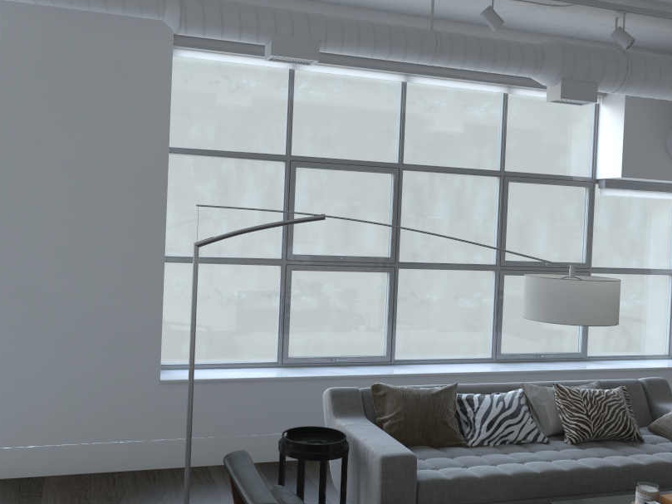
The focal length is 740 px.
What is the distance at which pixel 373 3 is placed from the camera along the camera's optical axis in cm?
511

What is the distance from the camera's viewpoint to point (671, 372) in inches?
247

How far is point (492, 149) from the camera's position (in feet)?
81.7

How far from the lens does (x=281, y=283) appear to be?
18.0ft

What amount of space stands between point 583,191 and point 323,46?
2286cm

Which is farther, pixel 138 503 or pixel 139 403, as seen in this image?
pixel 139 403

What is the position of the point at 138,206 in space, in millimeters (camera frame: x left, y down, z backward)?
(1291, -299, -4801)

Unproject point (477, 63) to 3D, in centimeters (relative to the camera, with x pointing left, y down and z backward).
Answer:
(-92, -123, -480)

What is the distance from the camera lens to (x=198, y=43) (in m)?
5.10

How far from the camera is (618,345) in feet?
88.5

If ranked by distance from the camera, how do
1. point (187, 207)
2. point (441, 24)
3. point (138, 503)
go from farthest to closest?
point (187, 207), point (441, 24), point (138, 503)

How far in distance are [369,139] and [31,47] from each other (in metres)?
18.7

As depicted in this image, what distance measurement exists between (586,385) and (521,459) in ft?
3.25

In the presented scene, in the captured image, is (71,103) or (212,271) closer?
(71,103)

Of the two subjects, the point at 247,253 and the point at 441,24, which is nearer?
the point at 441,24

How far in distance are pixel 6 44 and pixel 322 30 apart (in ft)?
6.40

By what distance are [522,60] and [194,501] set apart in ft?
11.4

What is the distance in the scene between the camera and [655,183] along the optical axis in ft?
21.0

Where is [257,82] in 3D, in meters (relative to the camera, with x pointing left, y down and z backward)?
(2.18, -4.73, -20.49)

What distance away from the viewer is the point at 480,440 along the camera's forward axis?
434 centimetres

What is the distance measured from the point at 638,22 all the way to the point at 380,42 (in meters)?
2.08

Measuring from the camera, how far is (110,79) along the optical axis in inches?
185

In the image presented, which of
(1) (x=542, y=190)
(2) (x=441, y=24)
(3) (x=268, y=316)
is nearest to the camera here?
(2) (x=441, y=24)
